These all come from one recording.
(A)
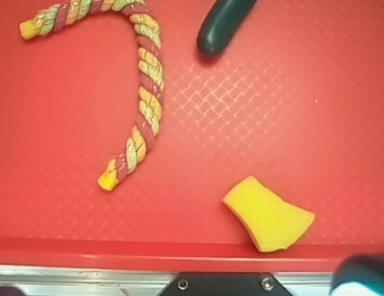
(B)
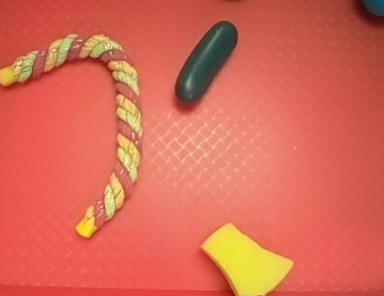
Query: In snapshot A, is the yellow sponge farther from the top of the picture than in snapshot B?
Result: No
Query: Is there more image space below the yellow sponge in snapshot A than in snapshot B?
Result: Yes
